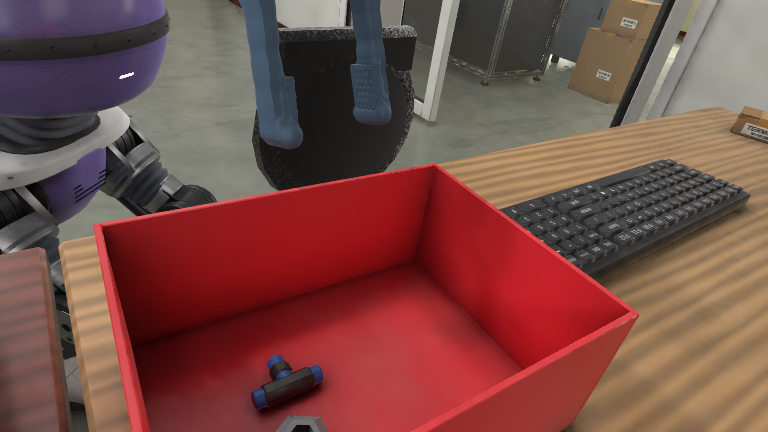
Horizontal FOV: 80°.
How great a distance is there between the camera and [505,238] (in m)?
0.34

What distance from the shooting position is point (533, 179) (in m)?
0.65

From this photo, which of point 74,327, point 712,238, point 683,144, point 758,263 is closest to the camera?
point 74,327

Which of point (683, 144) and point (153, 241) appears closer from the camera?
point (153, 241)

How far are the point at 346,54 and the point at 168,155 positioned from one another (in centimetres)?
150.3

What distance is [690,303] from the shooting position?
1.512 feet

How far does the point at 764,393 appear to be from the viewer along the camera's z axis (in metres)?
0.37

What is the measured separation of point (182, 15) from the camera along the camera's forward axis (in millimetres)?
4330

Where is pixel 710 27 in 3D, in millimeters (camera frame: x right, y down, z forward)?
(1105, -638, 1540)

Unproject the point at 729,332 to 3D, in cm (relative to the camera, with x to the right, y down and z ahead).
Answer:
(32.8, 11.0, 43.2)

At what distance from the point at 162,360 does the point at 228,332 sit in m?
0.05

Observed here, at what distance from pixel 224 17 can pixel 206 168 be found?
313.3 centimetres

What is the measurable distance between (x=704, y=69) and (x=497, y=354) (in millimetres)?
1704

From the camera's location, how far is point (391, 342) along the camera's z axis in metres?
0.36

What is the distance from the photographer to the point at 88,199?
3.293 ft

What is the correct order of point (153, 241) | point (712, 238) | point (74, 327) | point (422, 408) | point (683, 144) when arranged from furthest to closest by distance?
1. point (683, 144)
2. point (712, 238)
3. point (74, 327)
4. point (422, 408)
5. point (153, 241)

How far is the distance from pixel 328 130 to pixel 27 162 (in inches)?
21.34

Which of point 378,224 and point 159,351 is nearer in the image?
point 159,351

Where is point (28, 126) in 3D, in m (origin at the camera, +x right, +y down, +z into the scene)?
(-0.645, -0.162, 0.825)

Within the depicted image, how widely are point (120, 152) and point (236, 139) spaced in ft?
4.13

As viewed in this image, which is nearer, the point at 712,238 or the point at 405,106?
the point at 712,238

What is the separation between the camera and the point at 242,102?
8.893 ft

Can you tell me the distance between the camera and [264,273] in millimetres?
358
